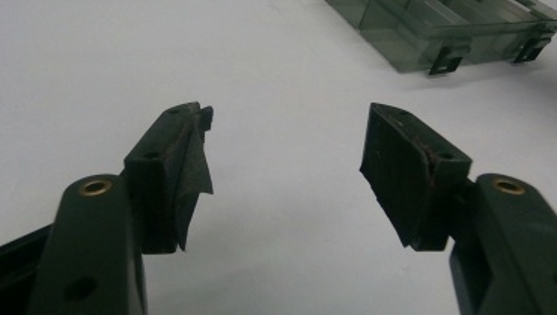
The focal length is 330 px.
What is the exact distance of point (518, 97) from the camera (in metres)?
0.283

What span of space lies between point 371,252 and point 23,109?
0.187 m

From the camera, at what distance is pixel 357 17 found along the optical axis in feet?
0.948

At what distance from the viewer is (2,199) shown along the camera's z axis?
0.430 feet

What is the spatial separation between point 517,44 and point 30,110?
38.4cm

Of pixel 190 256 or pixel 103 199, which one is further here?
pixel 190 256

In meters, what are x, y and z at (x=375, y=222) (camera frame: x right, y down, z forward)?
(0.049, 0.032, 0.166)

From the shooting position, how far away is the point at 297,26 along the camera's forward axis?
0.279m

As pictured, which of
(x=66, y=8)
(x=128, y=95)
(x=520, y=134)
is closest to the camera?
(x=128, y=95)

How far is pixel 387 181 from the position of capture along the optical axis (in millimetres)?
99

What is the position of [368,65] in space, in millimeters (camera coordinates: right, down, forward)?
(72, -74, 262)

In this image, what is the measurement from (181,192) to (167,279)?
57mm

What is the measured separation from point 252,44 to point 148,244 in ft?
0.642

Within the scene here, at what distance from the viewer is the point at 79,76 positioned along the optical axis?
7.28 inches

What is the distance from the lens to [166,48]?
0.220 meters

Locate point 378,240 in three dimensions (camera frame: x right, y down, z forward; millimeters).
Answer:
(48, 40, 160)

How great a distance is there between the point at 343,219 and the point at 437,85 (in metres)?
0.167

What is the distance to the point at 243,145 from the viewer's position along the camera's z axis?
0.587ft

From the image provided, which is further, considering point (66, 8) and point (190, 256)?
point (66, 8)

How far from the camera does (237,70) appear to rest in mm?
221

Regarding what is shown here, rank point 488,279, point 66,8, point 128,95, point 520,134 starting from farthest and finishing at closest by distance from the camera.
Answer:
point 520,134
point 66,8
point 128,95
point 488,279

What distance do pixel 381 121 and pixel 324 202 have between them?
74mm

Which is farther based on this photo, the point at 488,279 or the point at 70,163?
the point at 70,163
